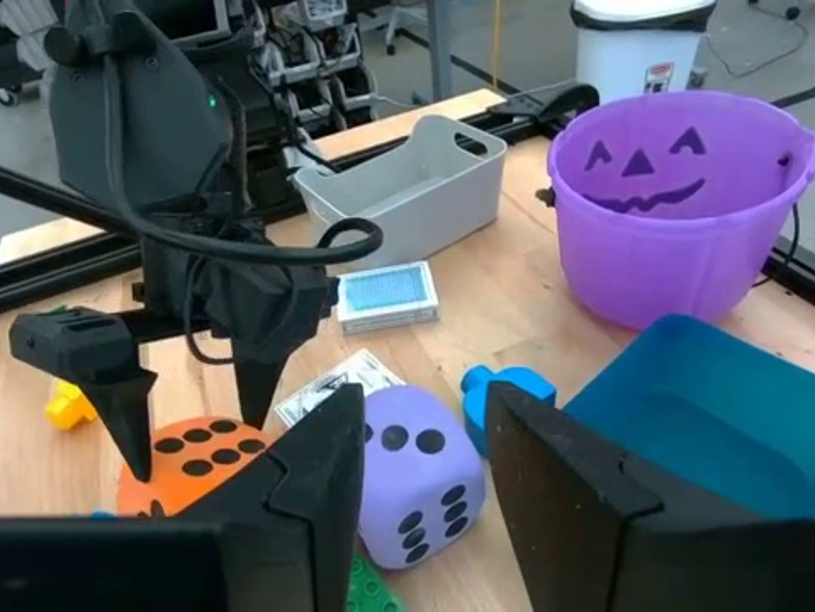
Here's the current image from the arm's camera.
Q: How far from the tips of my gripper is the purple die @ <410, 468>?
A: 0.207 meters
Q: How far from the tips of my gripper is the teal bin @ <724, 408>?
A: 0.362 meters
